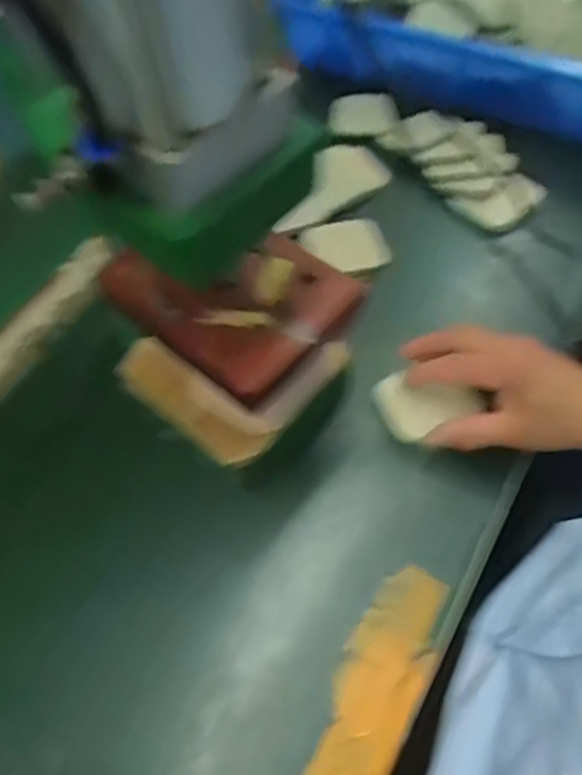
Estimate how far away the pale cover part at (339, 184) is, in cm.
67.0
